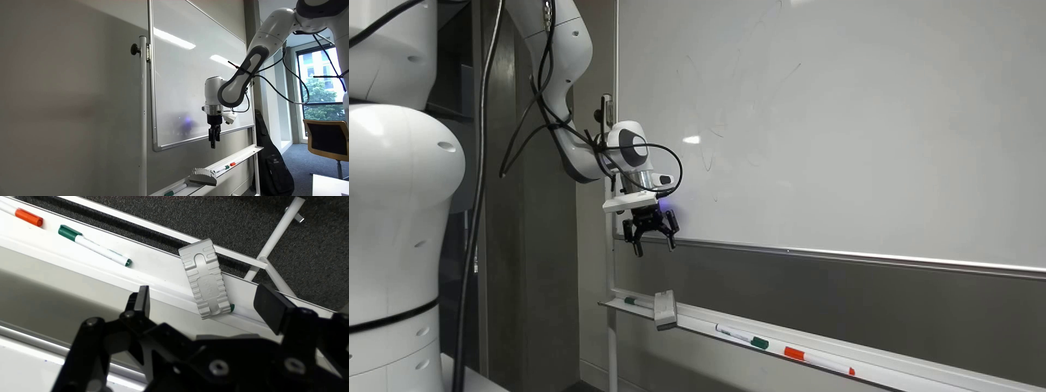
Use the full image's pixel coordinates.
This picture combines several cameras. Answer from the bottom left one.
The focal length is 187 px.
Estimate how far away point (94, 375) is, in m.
0.083
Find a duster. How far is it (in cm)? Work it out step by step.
Location: (206, 280)
Edges: (194, 242), (217, 314)
Apparent size = √((217 − 194)² + (314 − 242)²) = 76 px
Physical size ≈ 11.9 cm
Depth = focal length × physical size / apparent size = 187 × 11.9 / 76 = 29.3 cm
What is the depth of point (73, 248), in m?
0.344
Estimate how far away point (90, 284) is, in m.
0.370
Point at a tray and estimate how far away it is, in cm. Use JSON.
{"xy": [160, 267], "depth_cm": 33.6}
